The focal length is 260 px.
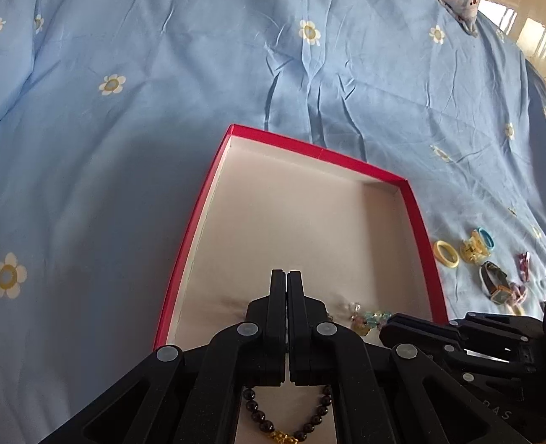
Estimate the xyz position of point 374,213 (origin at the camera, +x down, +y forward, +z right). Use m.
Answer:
(-0.008, 0.262, 0.108)

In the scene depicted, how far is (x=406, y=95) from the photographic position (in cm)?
41.9

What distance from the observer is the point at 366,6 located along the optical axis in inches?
13.21

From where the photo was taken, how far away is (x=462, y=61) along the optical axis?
394 mm

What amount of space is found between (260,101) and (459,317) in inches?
15.07

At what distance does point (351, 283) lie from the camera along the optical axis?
0.203 meters

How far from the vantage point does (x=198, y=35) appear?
0.316 metres

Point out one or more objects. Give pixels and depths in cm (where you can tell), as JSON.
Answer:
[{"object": "red box", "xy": [325, 152], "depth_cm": 26.0}, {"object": "blue ring", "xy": [486, 238]}]

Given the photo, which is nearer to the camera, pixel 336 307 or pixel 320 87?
pixel 336 307

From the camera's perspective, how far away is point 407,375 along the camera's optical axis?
5.4 centimetres

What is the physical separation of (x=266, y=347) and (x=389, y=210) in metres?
0.242

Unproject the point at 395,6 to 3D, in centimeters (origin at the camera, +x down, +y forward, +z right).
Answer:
(-42.5, 33.5, 23.8)

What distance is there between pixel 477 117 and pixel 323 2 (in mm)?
442

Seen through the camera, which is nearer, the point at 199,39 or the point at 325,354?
the point at 325,354

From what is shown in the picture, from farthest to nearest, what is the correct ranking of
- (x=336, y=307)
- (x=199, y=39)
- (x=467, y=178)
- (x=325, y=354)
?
(x=467, y=178), (x=199, y=39), (x=336, y=307), (x=325, y=354)

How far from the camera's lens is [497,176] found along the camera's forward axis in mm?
435

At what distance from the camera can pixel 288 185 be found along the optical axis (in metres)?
0.251

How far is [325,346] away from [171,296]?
9.8cm
